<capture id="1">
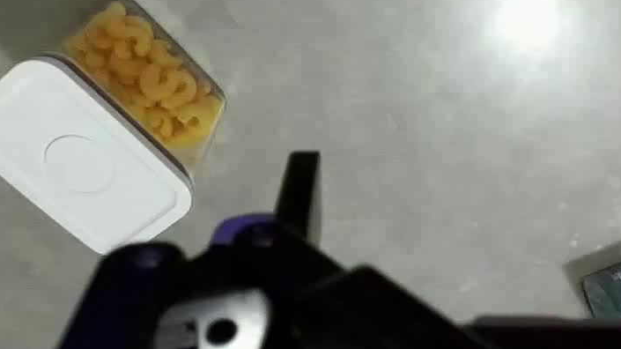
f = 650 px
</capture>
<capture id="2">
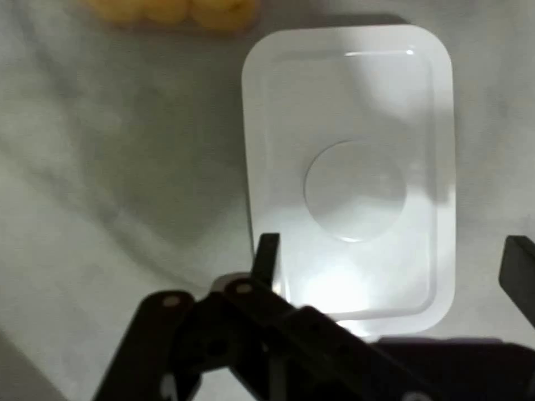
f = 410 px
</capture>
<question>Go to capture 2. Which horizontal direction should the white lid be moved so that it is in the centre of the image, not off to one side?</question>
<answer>left</answer>
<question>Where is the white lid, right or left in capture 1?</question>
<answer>left</answer>
